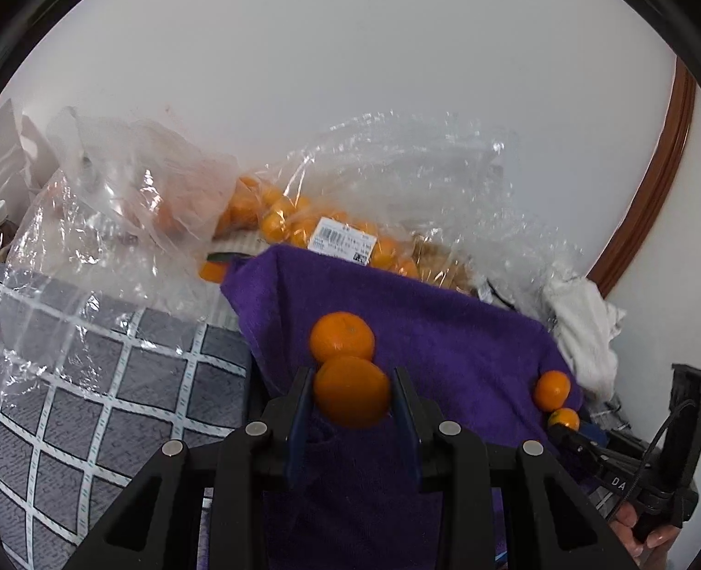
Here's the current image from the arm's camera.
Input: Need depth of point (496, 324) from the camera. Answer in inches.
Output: about 10.6in
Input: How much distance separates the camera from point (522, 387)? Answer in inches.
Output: about 9.3in
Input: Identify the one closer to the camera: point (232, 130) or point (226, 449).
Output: point (226, 449)
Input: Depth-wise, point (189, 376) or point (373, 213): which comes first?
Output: point (189, 376)
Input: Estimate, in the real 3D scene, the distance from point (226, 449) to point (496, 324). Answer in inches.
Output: about 11.0in
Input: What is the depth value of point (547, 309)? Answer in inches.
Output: about 15.4in
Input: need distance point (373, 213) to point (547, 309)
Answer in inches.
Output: about 13.4in
